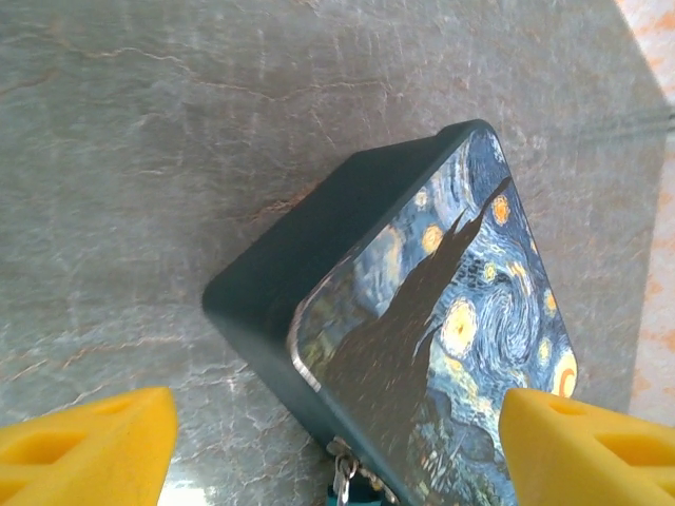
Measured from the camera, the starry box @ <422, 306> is 5.9in away.
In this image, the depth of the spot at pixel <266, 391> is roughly 7.8in.
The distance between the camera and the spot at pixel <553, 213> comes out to 14.8in.
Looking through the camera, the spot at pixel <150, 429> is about 3.2in away.
